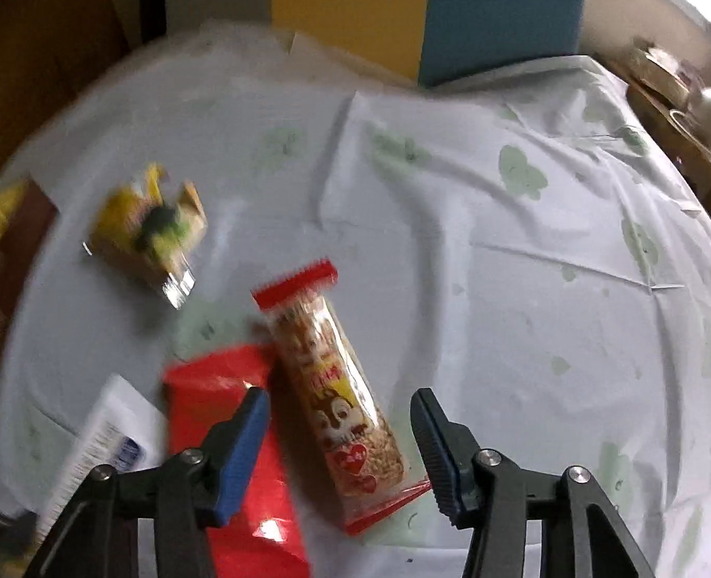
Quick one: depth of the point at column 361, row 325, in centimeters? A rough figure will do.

approximately 16 centimeters

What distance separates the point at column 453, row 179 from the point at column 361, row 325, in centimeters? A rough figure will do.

approximately 13 centimeters

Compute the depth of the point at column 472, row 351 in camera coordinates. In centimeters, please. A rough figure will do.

approximately 15 centimeters

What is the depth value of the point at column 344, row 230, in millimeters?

approximately 187 millimeters

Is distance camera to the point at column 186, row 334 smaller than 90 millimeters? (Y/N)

N

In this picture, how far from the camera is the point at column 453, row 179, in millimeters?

approximately 211 millimeters

